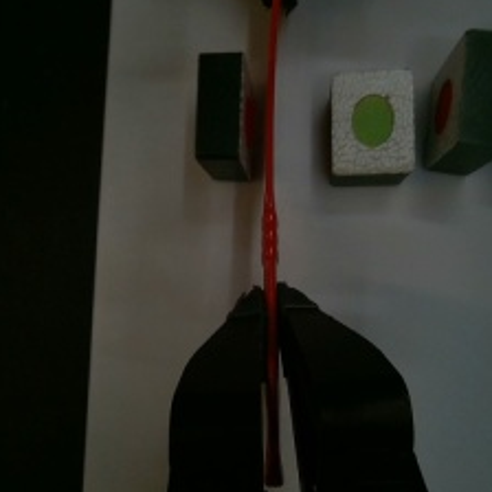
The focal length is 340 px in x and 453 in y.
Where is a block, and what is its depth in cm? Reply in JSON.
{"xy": [372, 124], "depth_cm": 13.0}
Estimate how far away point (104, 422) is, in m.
0.162
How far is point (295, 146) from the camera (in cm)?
15.7
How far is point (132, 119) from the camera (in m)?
0.165
